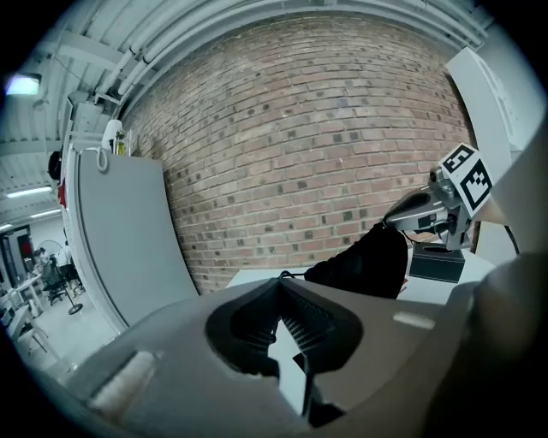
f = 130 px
Input: Of the spot at 199,244 and the spot at 236,107, which has the smaller depth? Answer in a sentence.
Output: The spot at 236,107 is nearer.
Input: Which of the spot at 282,194 and the spot at 167,168 is the camera farther from? Tell me briefly.
Output: The spot at 167,168, by depth.
Input: Distance of the spot at 234,232 from the lens? Give it in m. Answer in a sentence.
Output: I'd say 0.671m.
Input: From this vantage point, how far off is the spot at 288,133? Give it in m. Tell me briefly.
Output: Depth: 0.522m.
Input: How far back from the lens is the spot at 205,192? Give it in m. Tell me briefly.
Output: About 0.661m.
